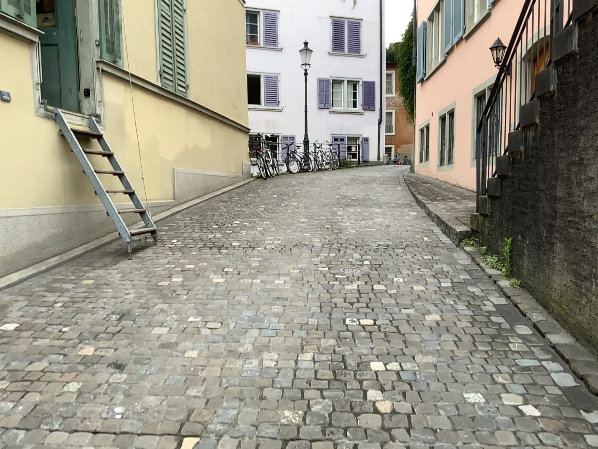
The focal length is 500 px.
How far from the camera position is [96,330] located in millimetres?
3186

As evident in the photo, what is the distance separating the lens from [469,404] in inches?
94.2

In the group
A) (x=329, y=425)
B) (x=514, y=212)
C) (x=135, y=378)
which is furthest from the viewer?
(x=514, y=212)

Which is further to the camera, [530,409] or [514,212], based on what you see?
[514,212]

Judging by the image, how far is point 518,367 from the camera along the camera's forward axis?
2744mm

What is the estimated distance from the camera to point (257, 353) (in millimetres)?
2898

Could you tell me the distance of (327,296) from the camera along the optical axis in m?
3.79

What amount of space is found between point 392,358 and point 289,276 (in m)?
1.61

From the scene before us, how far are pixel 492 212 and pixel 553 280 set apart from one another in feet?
4.41

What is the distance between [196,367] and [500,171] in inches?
121

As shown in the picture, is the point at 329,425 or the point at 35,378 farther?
the point at 35,378

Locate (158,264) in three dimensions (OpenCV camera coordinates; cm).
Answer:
(-127, 37, 466)

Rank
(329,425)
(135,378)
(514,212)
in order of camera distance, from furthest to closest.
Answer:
1. (514,212)
2. (135,378)
3. (329,425)

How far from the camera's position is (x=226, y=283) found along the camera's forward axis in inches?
162

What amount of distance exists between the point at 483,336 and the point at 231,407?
1668 mm

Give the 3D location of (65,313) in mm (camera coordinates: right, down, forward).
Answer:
(-1597, 618, 3471)

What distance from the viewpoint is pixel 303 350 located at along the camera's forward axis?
2.93m

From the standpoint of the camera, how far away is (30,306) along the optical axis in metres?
3.65

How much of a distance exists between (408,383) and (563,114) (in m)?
1.97

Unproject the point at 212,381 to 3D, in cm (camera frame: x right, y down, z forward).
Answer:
(-42, 81, 258)

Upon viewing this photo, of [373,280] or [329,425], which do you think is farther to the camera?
[373,280]

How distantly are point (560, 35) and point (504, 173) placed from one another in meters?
1.31

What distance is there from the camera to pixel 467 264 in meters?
4.66
